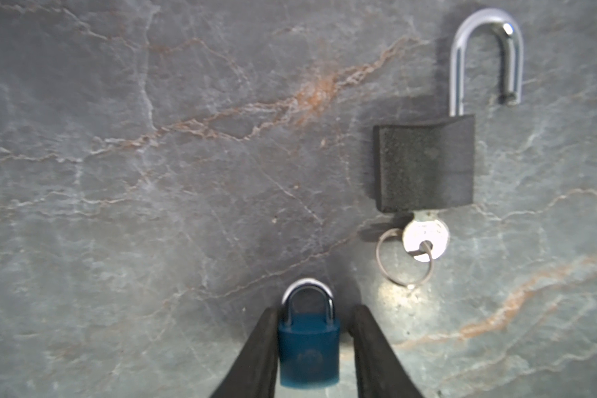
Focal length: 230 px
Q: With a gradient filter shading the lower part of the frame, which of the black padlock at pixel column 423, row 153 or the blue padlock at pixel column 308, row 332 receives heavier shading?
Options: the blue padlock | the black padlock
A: the blue padlock
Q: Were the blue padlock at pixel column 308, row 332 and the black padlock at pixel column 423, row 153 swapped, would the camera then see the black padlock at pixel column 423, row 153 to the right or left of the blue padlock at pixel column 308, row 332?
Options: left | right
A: left
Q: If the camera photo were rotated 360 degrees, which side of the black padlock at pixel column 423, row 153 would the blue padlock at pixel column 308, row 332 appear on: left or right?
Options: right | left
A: left
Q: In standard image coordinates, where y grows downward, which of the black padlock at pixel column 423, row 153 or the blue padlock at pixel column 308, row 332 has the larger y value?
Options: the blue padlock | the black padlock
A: the blue padlock
